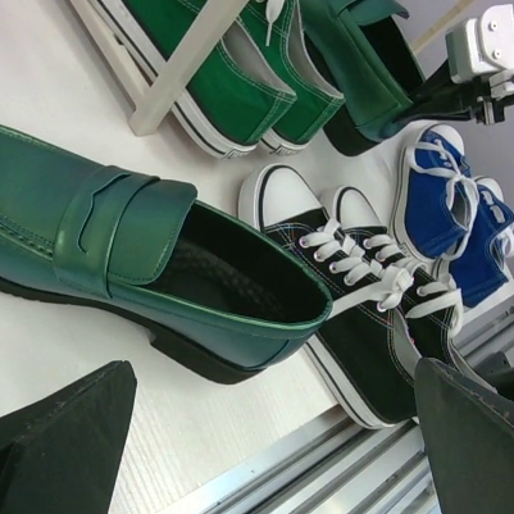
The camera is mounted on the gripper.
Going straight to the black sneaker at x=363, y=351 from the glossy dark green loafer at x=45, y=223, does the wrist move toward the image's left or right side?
right
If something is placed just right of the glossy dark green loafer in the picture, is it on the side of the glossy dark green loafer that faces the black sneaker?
yes
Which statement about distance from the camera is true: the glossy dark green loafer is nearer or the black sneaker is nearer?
the glossy dark green loafer is nearer
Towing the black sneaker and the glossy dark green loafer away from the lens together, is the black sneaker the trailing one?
no
